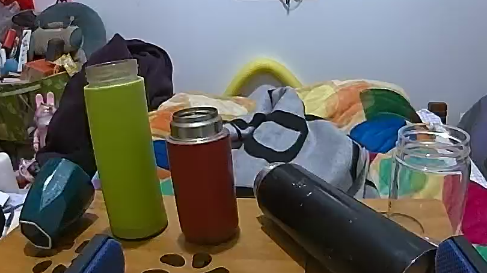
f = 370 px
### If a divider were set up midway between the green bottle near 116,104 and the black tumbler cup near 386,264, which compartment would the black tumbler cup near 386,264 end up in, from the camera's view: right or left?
Right.

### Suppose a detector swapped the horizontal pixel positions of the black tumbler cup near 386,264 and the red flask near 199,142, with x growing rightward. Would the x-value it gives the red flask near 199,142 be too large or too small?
Too large.

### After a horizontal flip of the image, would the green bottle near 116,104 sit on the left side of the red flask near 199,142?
No.

